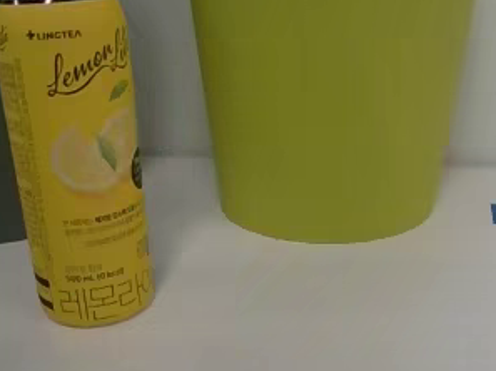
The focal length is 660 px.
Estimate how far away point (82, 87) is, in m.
0.292
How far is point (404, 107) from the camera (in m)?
0.390
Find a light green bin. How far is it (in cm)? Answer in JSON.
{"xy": [333, 12], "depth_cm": 35.5}
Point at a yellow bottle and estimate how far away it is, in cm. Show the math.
Pixel: (62, 57)
Opposite edges: (6, 116), (135, 97)
Apparent span = √((135 − 6)² + (116 − 97)²) = 130 px
Actual span ≈ 6.1 cm
Distance from the camera = focal length × actual span ÷ apparent span = 660 × 6.1 ÷ 130 = 31.0 cm
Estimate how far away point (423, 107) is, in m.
0.398
